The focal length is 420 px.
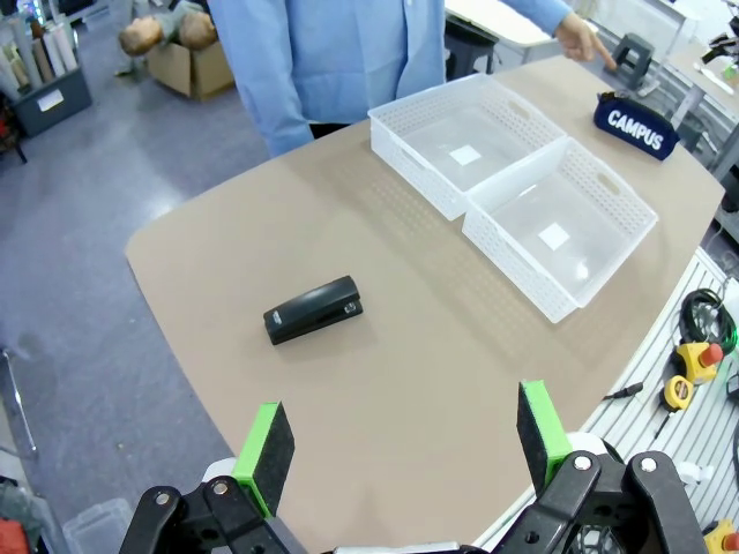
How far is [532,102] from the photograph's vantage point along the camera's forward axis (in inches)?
32.67

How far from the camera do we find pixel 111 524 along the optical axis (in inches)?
40.42

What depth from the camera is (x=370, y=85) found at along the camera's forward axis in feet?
2.356

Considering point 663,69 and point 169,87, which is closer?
point 169,87

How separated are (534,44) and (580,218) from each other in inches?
28.17

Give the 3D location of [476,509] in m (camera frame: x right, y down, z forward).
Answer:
(0.118, 0.254, 0.413)

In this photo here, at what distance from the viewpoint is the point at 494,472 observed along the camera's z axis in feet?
1.436

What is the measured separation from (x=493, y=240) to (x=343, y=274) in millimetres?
208

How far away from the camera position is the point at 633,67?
2.827 metres

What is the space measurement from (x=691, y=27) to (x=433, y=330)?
12.991ft

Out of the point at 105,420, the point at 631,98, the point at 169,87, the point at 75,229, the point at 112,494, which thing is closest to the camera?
the point at 631,98

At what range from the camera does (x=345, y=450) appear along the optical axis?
0.439 m

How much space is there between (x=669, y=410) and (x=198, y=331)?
0.806 m

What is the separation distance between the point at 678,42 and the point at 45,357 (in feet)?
15.962

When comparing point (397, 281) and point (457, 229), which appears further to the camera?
point (457, 229)

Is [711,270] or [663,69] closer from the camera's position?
[711,270]

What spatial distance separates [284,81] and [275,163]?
14.0cm

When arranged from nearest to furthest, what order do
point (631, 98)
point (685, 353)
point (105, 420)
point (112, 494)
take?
point (685, 353), point (631, 98), point (112, 494), point (105, 420)

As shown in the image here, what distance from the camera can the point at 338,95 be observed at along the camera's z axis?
72.1 centimetres

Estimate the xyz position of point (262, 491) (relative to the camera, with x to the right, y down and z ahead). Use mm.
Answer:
(-30, 57, 103)

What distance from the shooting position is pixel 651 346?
2.296ft

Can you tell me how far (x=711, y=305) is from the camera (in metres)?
0.730

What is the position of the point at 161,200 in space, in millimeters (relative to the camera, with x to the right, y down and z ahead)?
(-976, -386, 1755)
